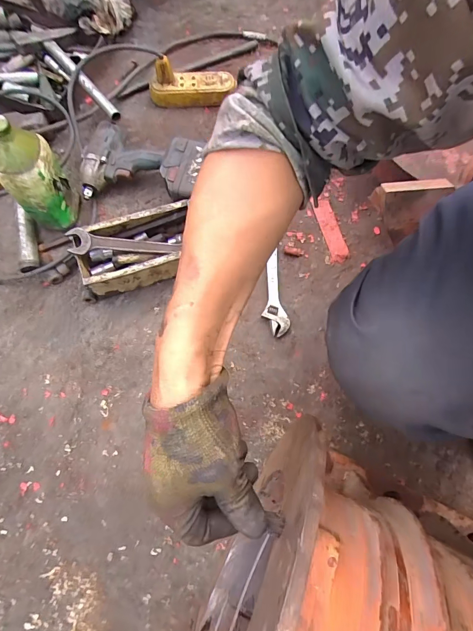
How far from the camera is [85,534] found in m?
0.540

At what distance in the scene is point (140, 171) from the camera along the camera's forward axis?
2.251 ft

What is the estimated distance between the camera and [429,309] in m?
0.271

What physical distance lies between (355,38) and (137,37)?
801mm

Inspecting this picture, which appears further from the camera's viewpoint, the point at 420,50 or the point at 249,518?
the point at 249,518

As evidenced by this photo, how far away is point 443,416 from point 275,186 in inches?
8.68

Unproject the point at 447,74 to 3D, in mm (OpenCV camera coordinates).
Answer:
(108, -124, 182)

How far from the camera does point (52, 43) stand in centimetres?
70.8

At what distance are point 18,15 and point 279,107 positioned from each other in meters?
0.865

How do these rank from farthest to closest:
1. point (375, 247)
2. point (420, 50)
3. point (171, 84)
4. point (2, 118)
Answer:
point (171, 84) > point (375, 247) > point (2, 118) > point (420, 50)

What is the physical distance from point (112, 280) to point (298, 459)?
1.340ft

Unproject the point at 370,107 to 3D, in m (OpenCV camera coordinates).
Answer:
(0.081, -0.125, 0.213)

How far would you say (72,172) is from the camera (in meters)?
0.706

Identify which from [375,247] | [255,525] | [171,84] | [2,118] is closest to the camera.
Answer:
[255,525]

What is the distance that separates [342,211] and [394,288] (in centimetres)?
43.2

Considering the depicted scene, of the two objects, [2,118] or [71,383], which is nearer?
[2,118]

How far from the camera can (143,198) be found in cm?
69.2

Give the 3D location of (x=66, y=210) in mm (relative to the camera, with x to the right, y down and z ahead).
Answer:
(-304, -187, 633)

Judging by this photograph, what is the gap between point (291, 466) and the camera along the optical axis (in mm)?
348

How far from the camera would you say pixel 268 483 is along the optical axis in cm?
45.5

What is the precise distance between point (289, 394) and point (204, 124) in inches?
22.51

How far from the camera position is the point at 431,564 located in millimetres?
284

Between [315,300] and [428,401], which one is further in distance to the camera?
[315,300]
